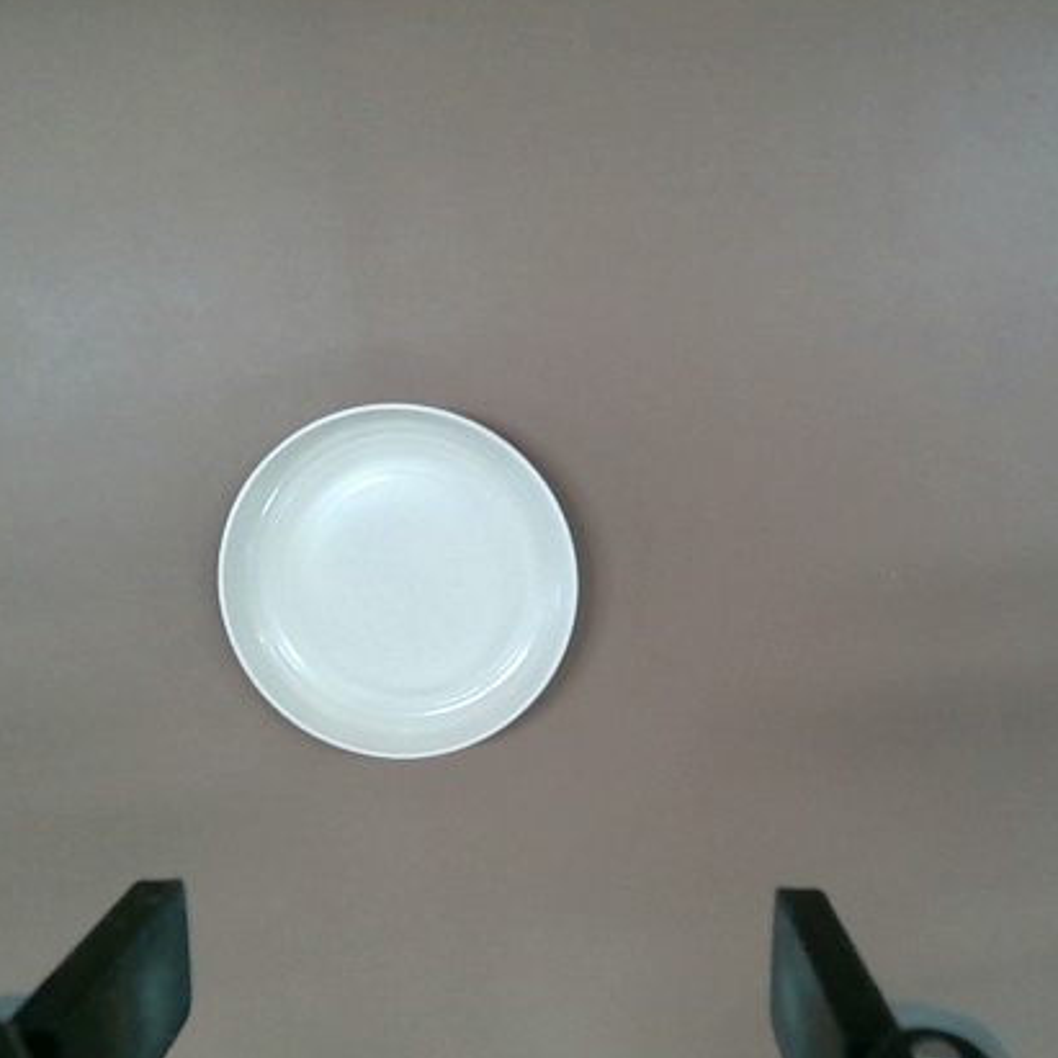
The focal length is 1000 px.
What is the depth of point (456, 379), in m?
0.557
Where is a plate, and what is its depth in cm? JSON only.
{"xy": [397, 570], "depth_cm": 56.8}
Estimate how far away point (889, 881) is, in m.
0.594
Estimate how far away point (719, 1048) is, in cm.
61.3
